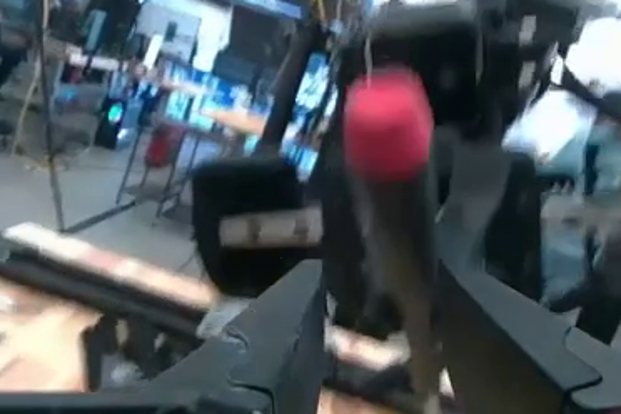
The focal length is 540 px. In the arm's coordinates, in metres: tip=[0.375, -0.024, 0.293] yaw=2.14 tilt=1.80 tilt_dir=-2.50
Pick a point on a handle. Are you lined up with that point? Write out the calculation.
Handle: at (398, 277)
Going straight down, the gripper lands at: (390, 285)
Error right in the picture ~ 0.001 m
Error up in the picture ~ 0.004 m
Picture right, in the arm's axes = (cos(yaw), sin(yaw)) = (cos(2.14), sin(2.14)) = (-0.539, 0.842)
Picture up, in the arm's axes = (-sin(yaw), cos(yaw)) = (-0.842, -0.539)
Move = error right * picture right + error up * picture up = 0.001 * (-0.539, 0.842) + 0.004 * (-0.842, -0.539) = (-0.004, -0.001) m
Target = tip + move = (0.375, -0.024) + (-0.004, -0.001) = (0.371, -0.025) m
Distance to move = sqrt((-0.004)**2 + (-0.001)**2) = 0.004 m
Lined up (within 0.02 m)? 0.004 < 0.02, so yes
